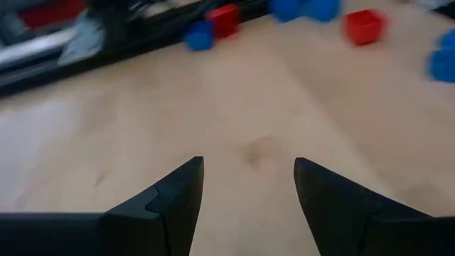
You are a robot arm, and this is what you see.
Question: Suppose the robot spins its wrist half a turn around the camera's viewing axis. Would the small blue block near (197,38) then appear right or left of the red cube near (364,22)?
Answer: right

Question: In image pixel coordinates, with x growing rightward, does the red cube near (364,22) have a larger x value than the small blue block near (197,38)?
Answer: yes

